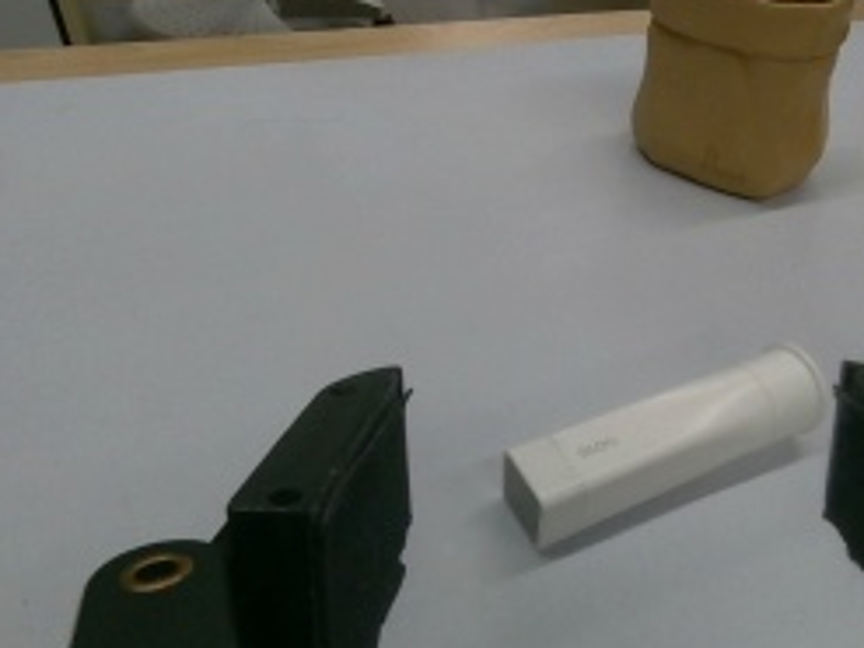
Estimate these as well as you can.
> open gripper how much for the white tube at (627,453)?
To fit around the white tube at (627,453), the fingers should spread 2.2 cm.
> What is the depth value of the white tube at (627,453)?
Looking through the camera, the white tube at (627,453) is about 18.6 cm away.
